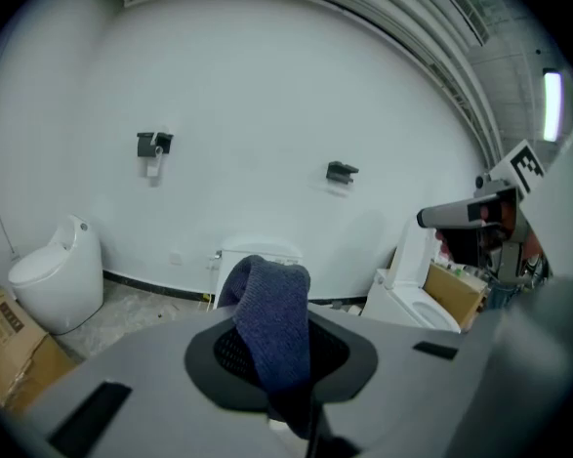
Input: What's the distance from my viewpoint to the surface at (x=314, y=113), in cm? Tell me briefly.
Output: The estimated depth of the surface at (x=314, y=113) from the camera is 76.0 cm.
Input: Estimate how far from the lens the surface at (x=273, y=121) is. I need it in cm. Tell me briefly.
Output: The surface at (x=273, y=121) lies at roughly 72.9 cm from the camera.
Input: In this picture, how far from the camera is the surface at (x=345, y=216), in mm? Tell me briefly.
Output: The camera sees the surface at (x=345, y=216) at a depth of 1002 mm.
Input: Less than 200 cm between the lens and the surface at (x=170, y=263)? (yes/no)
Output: Yes.
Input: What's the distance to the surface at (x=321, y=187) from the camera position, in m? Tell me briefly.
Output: From where the picture was taken, the surface at (x=321, y=187) is about 0.905 m away.
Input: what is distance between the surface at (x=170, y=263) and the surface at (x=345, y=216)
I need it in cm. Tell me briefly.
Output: Straight-line distance, the surface at (x=170, y=263) to the surface at (x=345, y=216): 125.3 cm.
